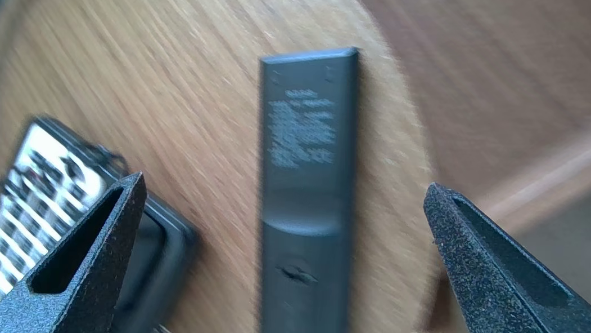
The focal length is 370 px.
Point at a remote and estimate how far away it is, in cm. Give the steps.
Location: (305, 219)
Edges: (260, 222), (352, 222)
Span in pixels = 352 − 260 = 92 px
Real span ≈ 4.6 cm
Distance from the camera = focal length × real span / span in pixels = 370 × 4.6 / 92 = 18.5 cm
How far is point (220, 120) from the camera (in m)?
0.237
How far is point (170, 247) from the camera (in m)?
0.209
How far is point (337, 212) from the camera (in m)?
0.177
